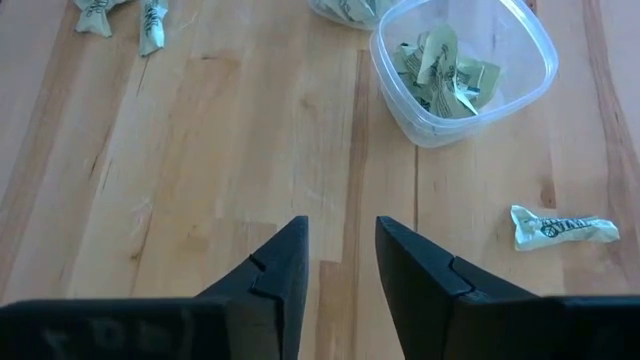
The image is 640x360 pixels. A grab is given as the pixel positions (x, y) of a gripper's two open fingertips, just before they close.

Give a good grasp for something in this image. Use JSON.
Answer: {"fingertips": [[553, 202], [569, 261]]}

